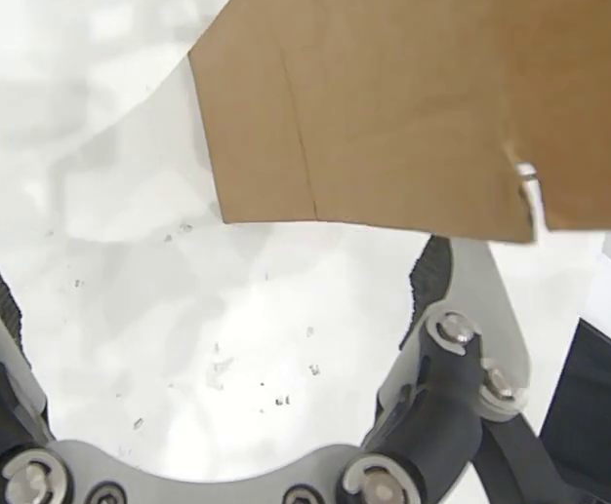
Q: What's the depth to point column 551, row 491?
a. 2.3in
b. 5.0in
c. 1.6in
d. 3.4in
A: d.
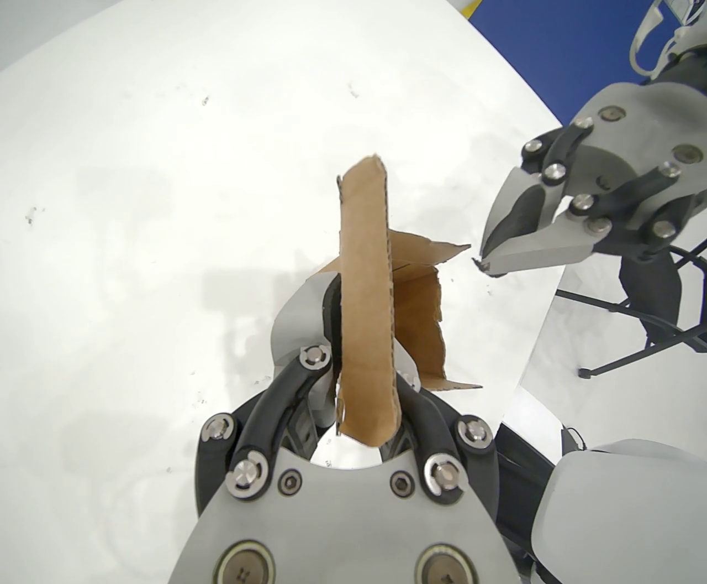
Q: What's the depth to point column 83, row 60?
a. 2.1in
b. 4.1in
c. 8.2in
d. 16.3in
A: c.
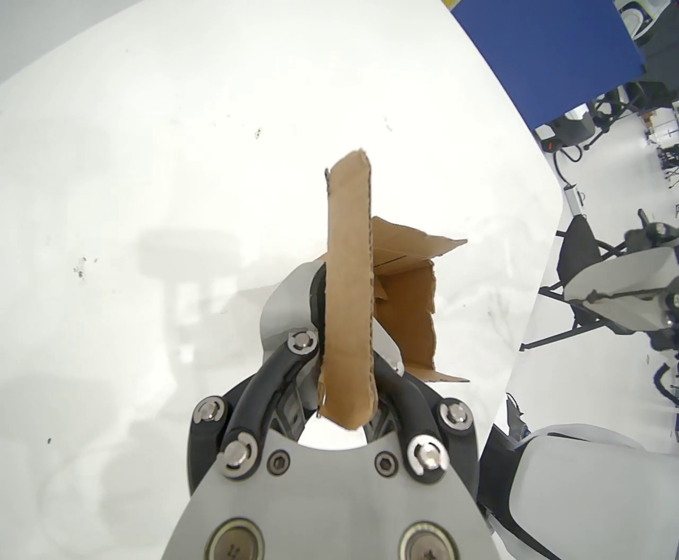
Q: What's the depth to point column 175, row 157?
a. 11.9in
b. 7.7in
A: b.
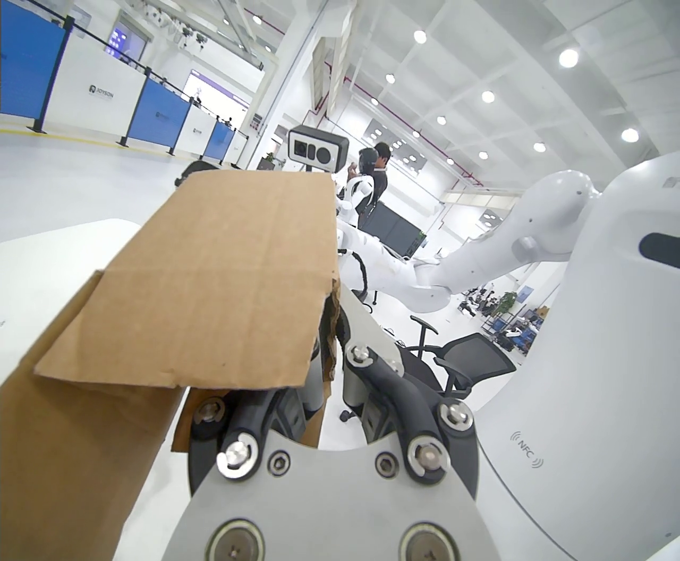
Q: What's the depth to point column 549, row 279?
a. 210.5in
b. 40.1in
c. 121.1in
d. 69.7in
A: a.
